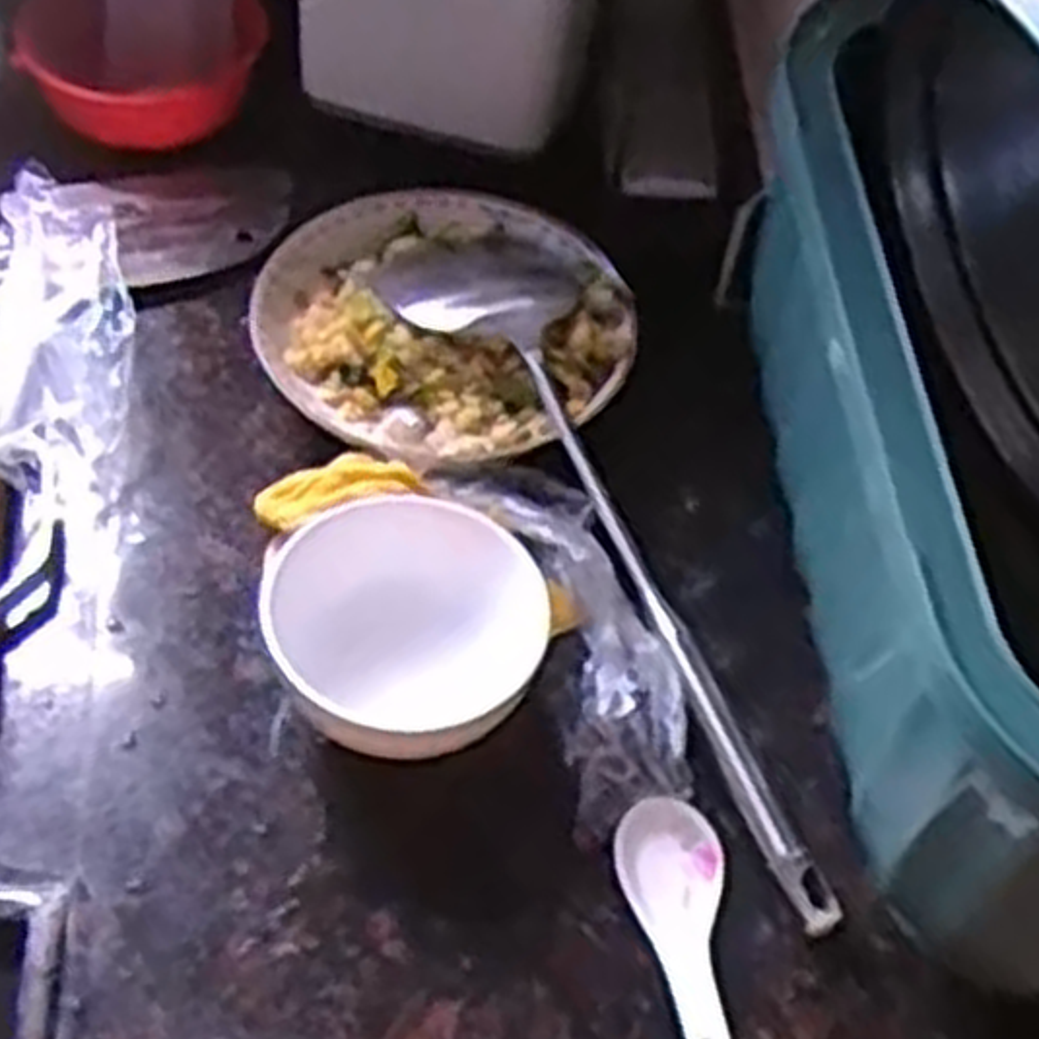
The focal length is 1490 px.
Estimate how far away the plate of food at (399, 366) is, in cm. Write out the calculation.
Edges: (248, 330), (638, 330)
Physical size ≈ 19.2 cm
Size in the image = 638 − 248 = 390 px
Depth = focal length × physical size / size in the image = 1490 × 19.2 / 390 = 73.4 cm
